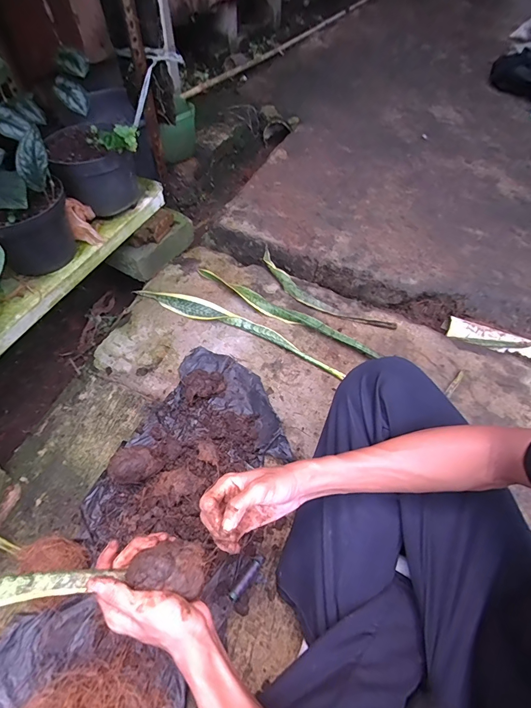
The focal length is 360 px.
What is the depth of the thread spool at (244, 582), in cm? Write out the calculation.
Opposite edges: (262, 557), (231, 601)
Physical span ~ 8.3 cm
Apparent span = sqrt((262 - 231)**2 + (601 - 557)**2) = 54 px
Depth = focal length * physical span / apparent span = 360 * 8.3 / 54 = 55.3 cm
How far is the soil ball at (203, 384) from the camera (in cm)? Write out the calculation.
Opposite edges: (182, 386), (225, 386)
Physical span ~ 8.7 cm
Apparent span = 225 - 182 = 43 px
Depth = focal length * physical span / apparent span = 360 * 8.7 / 43 = 72.8 cm
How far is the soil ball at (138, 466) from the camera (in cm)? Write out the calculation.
Opposite edges: (107, 466), (163, 465)
Physical span ~ 9.3 cm
Apparent span = sqrt((163 - 107)**2 + (466 - 465)**2) = 56 px
Depth = focal length * physical span / apparent span = 360 * 9.3 / 56 = 59.8 cm
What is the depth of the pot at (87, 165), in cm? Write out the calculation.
Opposite edges: (46, 137), (138, 201)
Physical span ~ 24.1 cm
Apparent span = sqrt((138 - 46)**2 + (201 - 137)**2) = 112 px
Depth = focal length * physical span / apparent span = 360 * 24.1 / 112 = 77.5 cm
